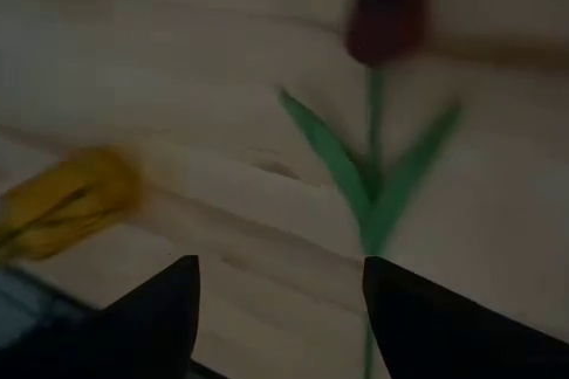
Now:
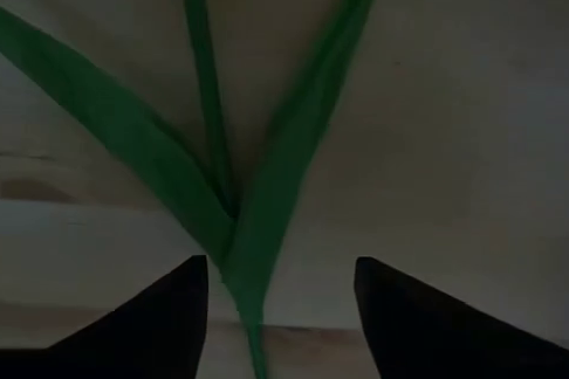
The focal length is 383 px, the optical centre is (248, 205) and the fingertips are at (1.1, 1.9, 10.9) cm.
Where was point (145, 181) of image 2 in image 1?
[336, 176]
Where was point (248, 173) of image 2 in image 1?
[386, 179]
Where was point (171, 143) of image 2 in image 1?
[351, 164]
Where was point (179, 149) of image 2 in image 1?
[355, 163]
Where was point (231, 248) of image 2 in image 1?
[369, 216]
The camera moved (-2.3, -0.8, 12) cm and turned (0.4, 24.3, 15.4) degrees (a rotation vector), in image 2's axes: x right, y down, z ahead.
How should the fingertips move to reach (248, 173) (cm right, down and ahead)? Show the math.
Same point in image 1: (386, 179)
Lens distortion: small
Without the rotation = (386, 179) rotated by (-0.4, -24.3, -15.4) degrees = (209, 170)
Shift in x = 209 - 248 = -39 px
Pixels from centre = 209 - 248 = -39 px
Depth = (focal length × move right - pixels from centre × move ahead) / shift = (383 × (-2.3) - (-39) × 12) / (-39) = (-880.9 - (-468)) / (-39) = -412.9 / (-39) = 10.6 cm
Right of the camera = (x - centre x) × depth / focal length = (248 - 248) × 10.6 / 383 = 0.0 cm
Down from the camera = (y - centre y) × depth / focal length = (173 - 205) × 10.6 / 383 = -0.9 cm
From the fingertips = (right, down, depth) - fingertips = (0.0, -0.9, 10.6) - (1.1, 1.9, 10.9) = (-1.1, -2.8, -0.3) cm
Between the fingers? no
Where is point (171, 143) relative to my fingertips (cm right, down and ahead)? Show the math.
Same point in image 1: (351, 164)
Lens distortion: small
Without the rotation = (351, 164) rotated by (-0.4, -24.3, -15.4) degrees = (174, 164)
Shift in y = 164 - 143 = 21 px
Pixels from centre = 164 - 205 = -41 px
Depth = (focal length × move down - pixels from centre × move ahead) / shift = (383 × (-0.8) - (-41) × 12) / 21 = (-306.4 - (-492)) / 21 = 185.6 / 21 = 8.8 cm
Right of the camera = (x - centre x) × depth / focal length = (171 - 248) × 8.8 / 383 = -1.8 cm
Down from the camera = (y - centre y) × depth / focal length = (143 - 205) × 8.8 / 383 = -1.4 cm
From the fingertips = (right, down, depth) - fingertips = (-1.8, -1.4, 8.8) - (1.1, 1.9, 10.9) = (-2.9, -3.3, -2.1) cm
Between the fingers? no
